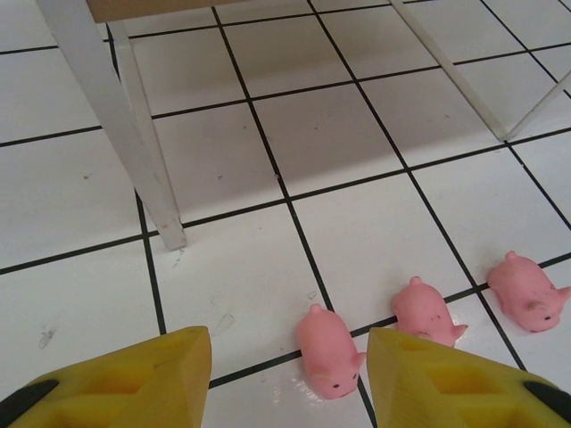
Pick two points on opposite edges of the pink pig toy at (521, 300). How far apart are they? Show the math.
True span: about 3.4 cm
Edge pixels: (510, 317), (542, 271)
Apparent span = sqrt((542 - 510)^2 + (317 - 271)^2) = 56 px
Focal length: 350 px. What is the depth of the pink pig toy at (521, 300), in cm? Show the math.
Depth = focal length * true span / apparent span = 350 * 3.4 / 56 = 21.2 cm
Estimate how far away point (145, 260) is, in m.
0.224
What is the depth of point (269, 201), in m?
0.252
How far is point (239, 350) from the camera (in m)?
0.204
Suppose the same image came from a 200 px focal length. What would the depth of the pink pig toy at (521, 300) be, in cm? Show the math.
Depth = focal length * true span / apparent span = 200 * 3.4 / 56 = 12.1 cm
